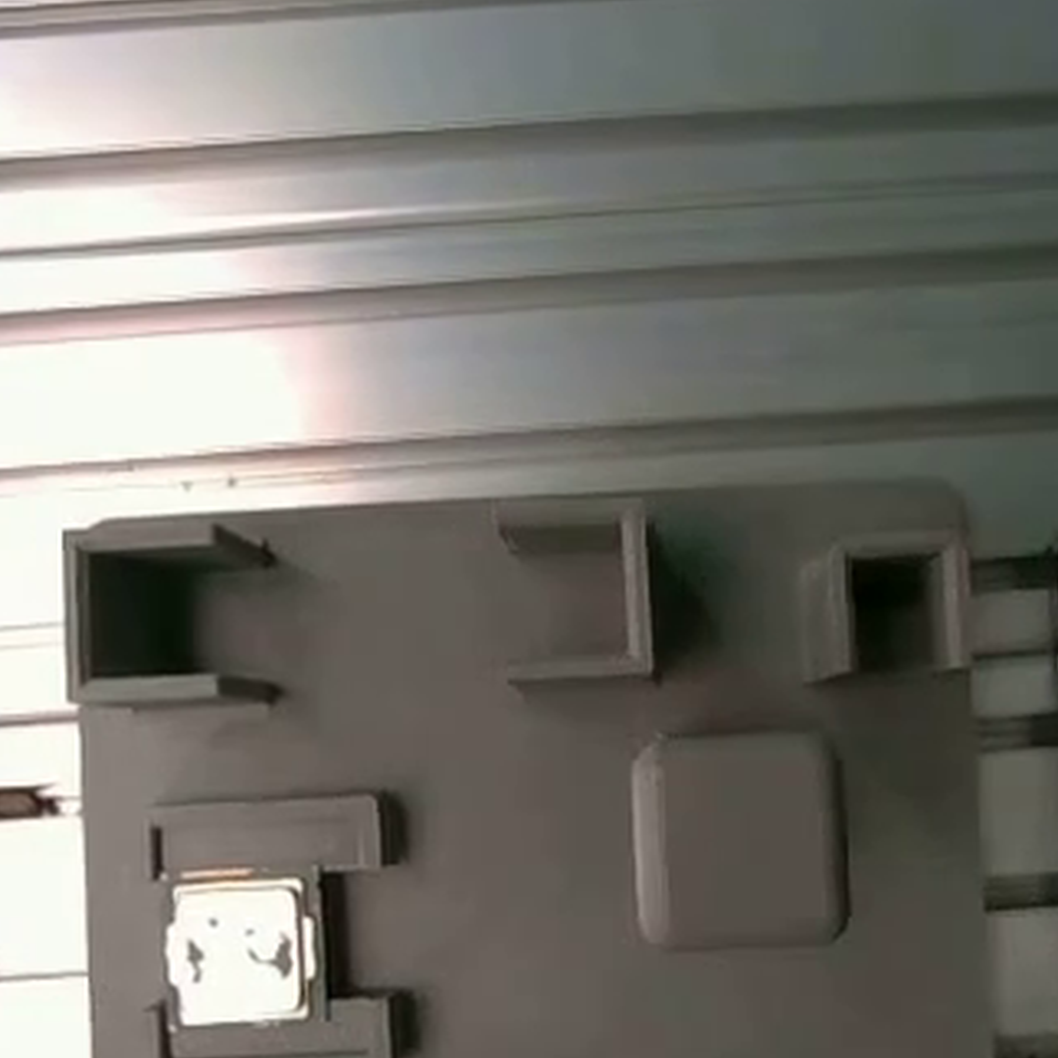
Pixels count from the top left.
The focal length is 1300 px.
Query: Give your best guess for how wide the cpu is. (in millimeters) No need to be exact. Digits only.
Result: 36
